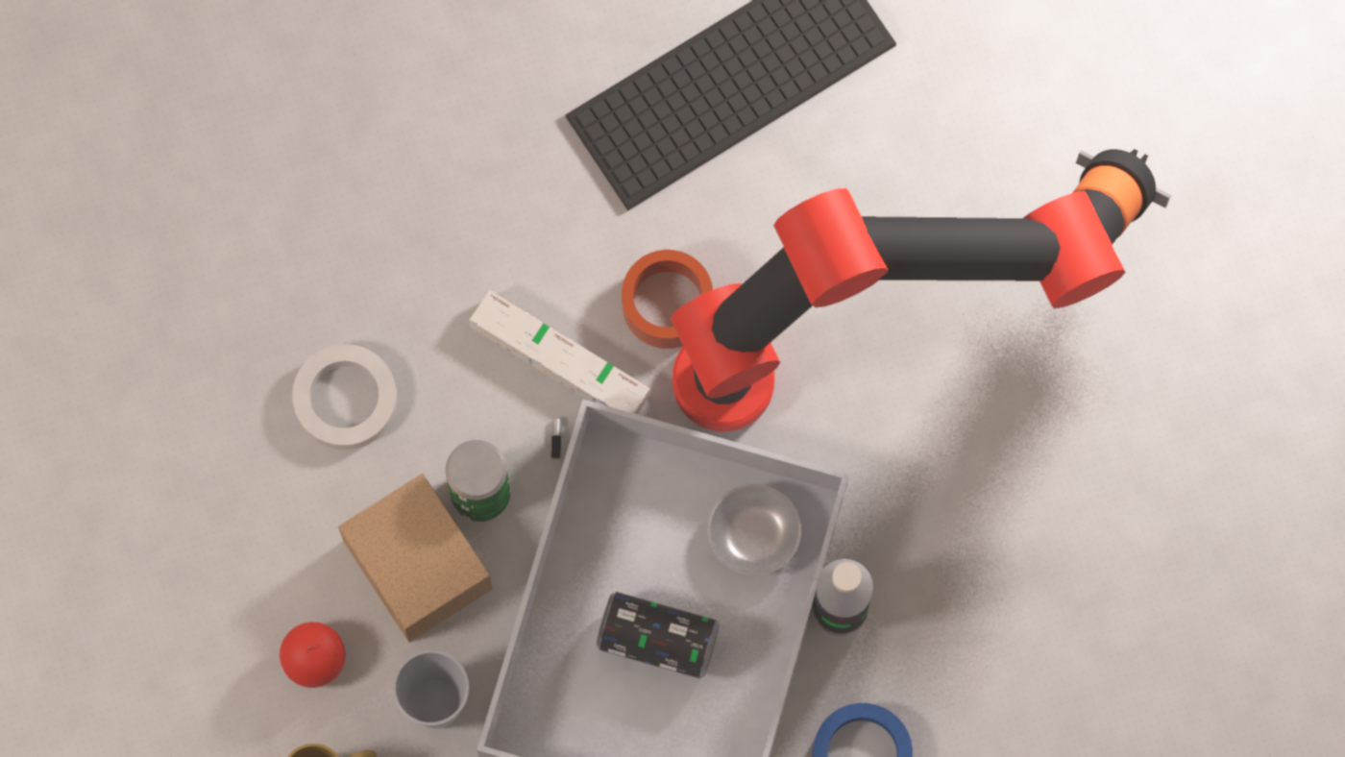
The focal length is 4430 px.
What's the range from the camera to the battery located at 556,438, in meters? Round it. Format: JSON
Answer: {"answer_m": 4.9}
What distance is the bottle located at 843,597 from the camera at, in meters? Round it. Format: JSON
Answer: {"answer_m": 4.7}
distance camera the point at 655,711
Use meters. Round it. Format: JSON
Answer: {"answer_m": 4.8}
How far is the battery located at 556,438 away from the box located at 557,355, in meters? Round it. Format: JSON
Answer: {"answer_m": 0.1}
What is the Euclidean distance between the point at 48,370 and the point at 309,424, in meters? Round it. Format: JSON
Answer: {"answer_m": 0.3}
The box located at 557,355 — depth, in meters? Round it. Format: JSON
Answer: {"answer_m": 4.9}
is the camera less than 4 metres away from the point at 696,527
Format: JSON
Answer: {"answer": false}
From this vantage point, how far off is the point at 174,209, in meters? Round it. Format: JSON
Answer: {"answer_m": 4.9}
